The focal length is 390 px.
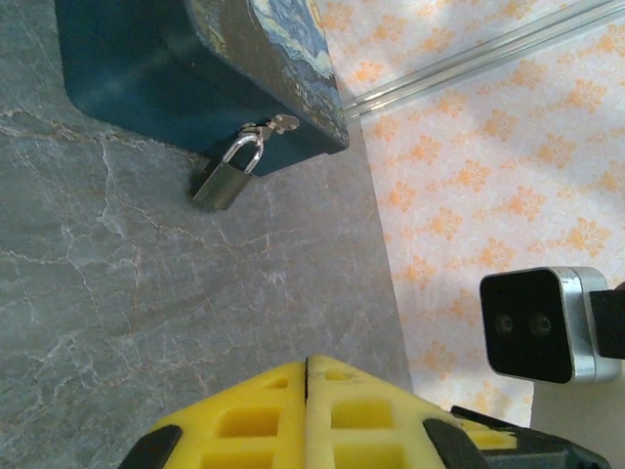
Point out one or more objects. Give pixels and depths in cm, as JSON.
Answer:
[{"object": "padlock", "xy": [223, 179], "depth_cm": 22.2}, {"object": "grey table", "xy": [117, 314], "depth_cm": 16.5}, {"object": "blue tin", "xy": [177, 68], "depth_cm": 15.4}]

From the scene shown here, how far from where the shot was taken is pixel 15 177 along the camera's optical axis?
141 millimetres

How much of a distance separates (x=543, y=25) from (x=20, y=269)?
2.500 ft

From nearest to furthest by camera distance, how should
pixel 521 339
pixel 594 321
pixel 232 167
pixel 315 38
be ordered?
pixel 594 321 → pixel 521 339 → pixel 232 167 → pixel 315 38

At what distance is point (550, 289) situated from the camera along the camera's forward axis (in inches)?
5.50

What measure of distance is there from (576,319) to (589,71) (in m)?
0.644

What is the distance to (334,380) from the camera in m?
0.079

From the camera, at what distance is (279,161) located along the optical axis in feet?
0.918

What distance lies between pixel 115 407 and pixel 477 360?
1.835ft

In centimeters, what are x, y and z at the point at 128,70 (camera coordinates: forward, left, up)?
(15.6, 7.4, 6.7)

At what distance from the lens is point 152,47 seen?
147 mm

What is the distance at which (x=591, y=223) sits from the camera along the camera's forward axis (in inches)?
21.79

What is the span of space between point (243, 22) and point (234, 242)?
0.132 meters

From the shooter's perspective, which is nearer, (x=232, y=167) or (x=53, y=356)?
(x=53, y=356)

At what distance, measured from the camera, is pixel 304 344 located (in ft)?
0.994

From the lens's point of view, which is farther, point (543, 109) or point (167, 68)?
point (543, 109)

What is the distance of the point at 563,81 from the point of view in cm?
60.8

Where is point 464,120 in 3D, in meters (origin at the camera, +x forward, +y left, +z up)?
(0.671, -0.275, 0.201)
